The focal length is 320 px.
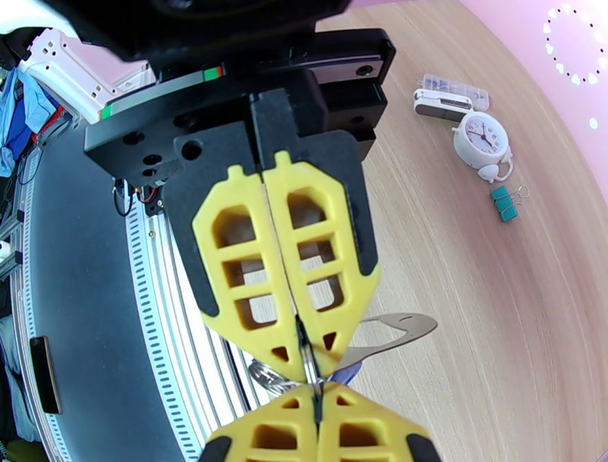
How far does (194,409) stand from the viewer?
0.383 meters

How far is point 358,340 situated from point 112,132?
0.379 m

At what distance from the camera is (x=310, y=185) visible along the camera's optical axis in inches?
3.14

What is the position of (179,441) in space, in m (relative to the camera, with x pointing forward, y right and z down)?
(0.368, -0.204, 0.303)

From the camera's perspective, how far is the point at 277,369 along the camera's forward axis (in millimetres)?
86

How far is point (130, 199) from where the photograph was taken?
18.58 inches

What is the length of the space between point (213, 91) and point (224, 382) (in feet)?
1.334

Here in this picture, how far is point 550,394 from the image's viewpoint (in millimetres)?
343

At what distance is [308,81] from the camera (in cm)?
8.2

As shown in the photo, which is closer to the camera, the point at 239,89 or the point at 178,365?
the point at 239,89

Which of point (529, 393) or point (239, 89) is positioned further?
point (529, 393)

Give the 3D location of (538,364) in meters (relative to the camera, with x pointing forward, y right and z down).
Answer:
(0.360, 0.338, 0.190)

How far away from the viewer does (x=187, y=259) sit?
3.06 inches

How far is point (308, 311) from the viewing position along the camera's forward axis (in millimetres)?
84

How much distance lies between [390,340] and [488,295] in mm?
155

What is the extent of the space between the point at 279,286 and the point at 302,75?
59 millimetres

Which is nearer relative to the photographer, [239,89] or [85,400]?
[239,89]

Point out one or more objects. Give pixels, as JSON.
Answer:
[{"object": "blue-headed key", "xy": [346, 373]}]
